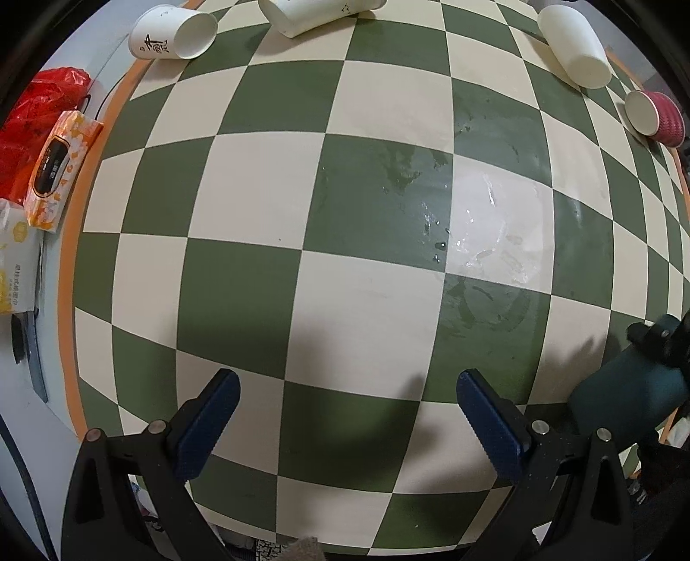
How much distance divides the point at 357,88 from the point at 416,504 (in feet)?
0.971

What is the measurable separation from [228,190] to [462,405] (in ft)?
0.574

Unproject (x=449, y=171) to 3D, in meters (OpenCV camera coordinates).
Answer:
(0.061, -0.073, 0.139)

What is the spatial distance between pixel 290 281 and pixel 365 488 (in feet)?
0.479

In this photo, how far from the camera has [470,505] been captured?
0.140 m

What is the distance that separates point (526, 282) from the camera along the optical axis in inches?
5.40

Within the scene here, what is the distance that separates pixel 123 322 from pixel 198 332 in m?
0.081

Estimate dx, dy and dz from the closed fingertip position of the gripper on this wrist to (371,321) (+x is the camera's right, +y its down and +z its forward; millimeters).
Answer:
(14, -19, 12)

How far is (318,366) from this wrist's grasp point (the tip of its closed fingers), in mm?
22

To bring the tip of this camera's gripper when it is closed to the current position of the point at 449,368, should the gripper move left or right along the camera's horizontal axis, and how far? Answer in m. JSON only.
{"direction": "right", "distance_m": 0.059}

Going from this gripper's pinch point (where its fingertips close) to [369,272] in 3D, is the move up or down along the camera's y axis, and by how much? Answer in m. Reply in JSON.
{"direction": "up", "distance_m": 0.046}

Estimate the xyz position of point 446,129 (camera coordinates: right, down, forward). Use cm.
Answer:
(6.4, -10.6, 13.8)

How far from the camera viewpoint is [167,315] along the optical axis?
149mm

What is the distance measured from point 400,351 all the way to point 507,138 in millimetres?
161

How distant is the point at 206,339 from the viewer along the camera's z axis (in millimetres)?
148

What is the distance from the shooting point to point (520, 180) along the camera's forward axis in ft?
0.446

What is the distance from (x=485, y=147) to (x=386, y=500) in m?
0.250

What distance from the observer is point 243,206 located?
0.146m

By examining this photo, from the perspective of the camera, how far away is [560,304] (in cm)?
13.6

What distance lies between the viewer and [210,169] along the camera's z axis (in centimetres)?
14.7

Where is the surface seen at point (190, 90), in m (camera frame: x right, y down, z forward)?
(-0.136, -0.176, 0.148)

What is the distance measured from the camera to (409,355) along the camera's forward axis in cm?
14.2
